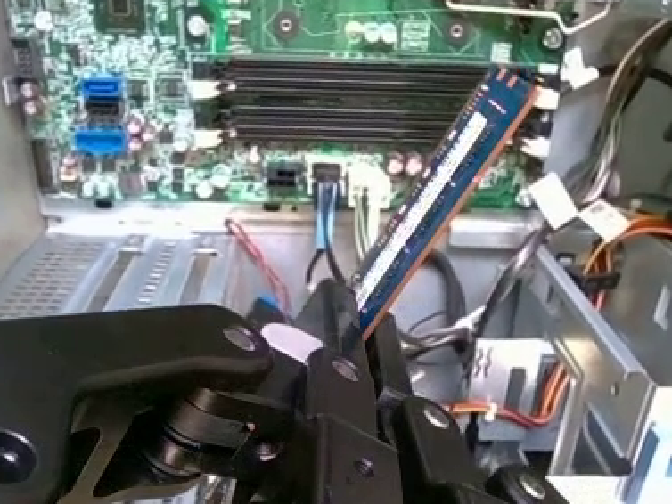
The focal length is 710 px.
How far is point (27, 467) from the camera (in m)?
0.070
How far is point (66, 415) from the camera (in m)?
0.077
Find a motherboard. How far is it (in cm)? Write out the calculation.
Position in the image: (239, 65)
Endpoints: (16, 67), (557, 67)
Apparent size = 557 - 16 = 541 px
Real size ≈ 23.9 cm
Distance = focal length · real size / apparent size = 710 · 23.9 / 541 = 31.4 cm
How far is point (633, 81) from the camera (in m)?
0.315
